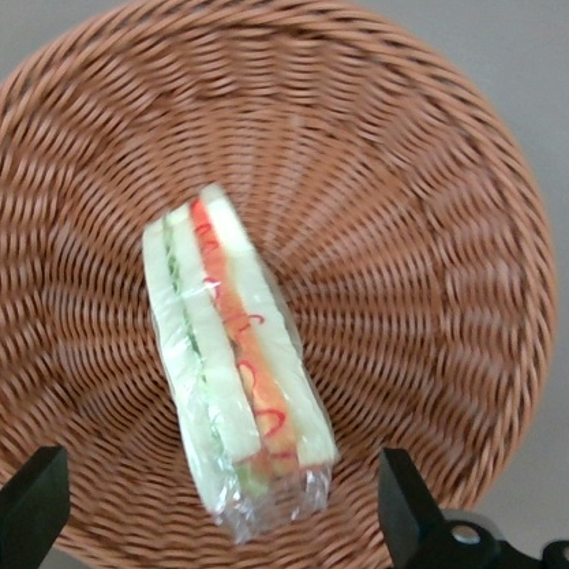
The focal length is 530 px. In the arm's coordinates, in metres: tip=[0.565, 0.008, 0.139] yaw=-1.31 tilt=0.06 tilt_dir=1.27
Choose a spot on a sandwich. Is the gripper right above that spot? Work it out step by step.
Sandwich: pixel (228, 363)
Going straight down, the gripper lands at: (232, 440)
Gap right in the image ≈ -0.002 m
Gap up in the image ≈ 0.023 m
Image right, in the arm's axes = (cos(yaw), sin(yaw)) = (cos(-1.31), sin(-1.31)) = (0.258, -0.966)
Image up, in the arm's axes = (-sin(yaw), cos(yaw)) = (0.966, 0.258)
Move = gap right · image right + gap up · image up = -0.002 · (0.258, -0.966) + 0.023 · (0.966, 0.258) = (0.022, 0.008) m
Goal = tip + move = (0.565, 0.008) + (0.022, 0.008) = (0.587, 0.016) m
Distance to move = √(0.022² + 0.008²) = 0.023 m
Lined up (within 0.02 m)? 0.023 ≥ 0.02, so no
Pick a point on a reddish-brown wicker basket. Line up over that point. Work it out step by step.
Reddish-brown wicker basket: pixel (412, 224)
Going straight down, the gripper lands at: (232, 440)
Gap right in the image ≈ 0.083 m
Gap up in the image ≈ 0.068 m
Image right, in the arm's axes = (cos(yaw), sin(yaw)) = (cos(-1.31), sin(-1.31)) = (0.258, -0.966)
Image up, in the arm's axes = (-sin(yaw), cos(yaw)) = (0.966, 0.258)
Move = gap right · image right + gap up · image up = 0.083 · (0.258, -0.966) + 0.068 · (0.966, 0.258) = (0.087, -0.063) m
Goal = tip + move = (0.565, 0.008) + (0.087, -0.063) = (0.652, -0.055) m
Distance to move = √(0.087² + (-0.063)²) = 0.107 m
Lined up already (within 0.02 m)? 0.107 ≥ 0.02, so no
